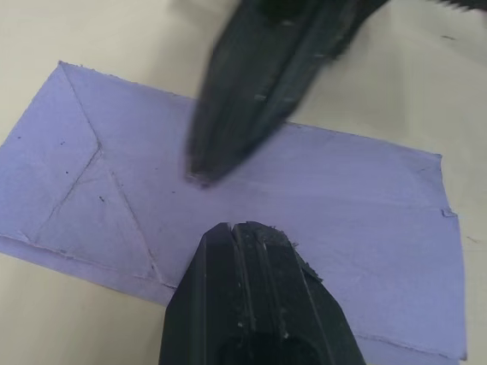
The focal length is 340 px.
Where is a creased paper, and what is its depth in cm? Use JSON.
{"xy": [68, 183], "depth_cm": 10.0}
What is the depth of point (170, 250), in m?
0.093
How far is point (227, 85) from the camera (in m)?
0.090
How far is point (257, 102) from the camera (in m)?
0.088
